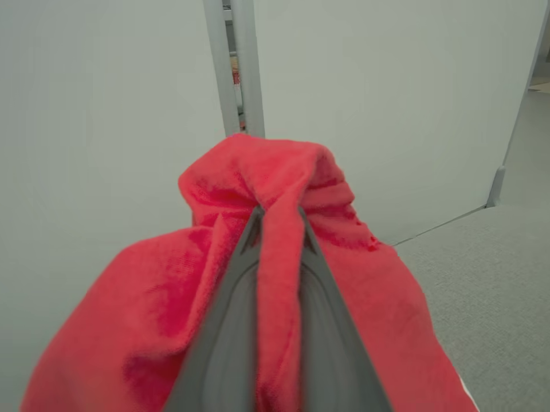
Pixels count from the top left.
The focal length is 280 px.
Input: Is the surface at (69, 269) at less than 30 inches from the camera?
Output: Yes
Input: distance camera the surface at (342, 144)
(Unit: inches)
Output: 25
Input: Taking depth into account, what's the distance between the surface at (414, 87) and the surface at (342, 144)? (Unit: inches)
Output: 9
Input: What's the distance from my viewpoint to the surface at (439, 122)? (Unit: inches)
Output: 29
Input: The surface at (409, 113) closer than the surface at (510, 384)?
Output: No
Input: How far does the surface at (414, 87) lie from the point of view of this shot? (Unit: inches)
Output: 26
